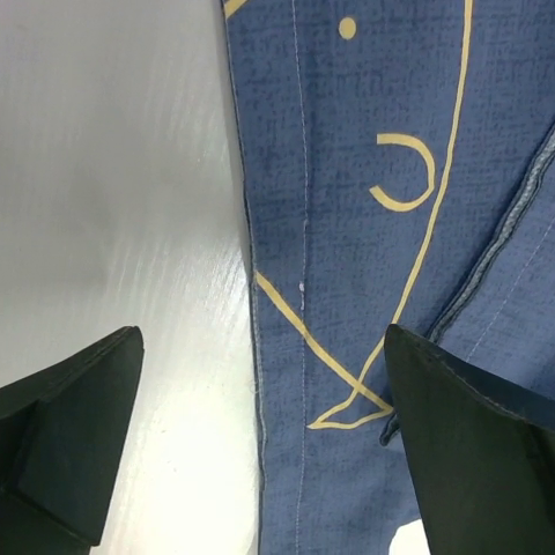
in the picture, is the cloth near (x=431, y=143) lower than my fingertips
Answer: no
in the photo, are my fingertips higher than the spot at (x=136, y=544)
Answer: yes
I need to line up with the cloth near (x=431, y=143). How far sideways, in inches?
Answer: 2.6 inches right
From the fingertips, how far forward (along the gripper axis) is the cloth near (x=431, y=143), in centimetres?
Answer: 7.4 centimetres
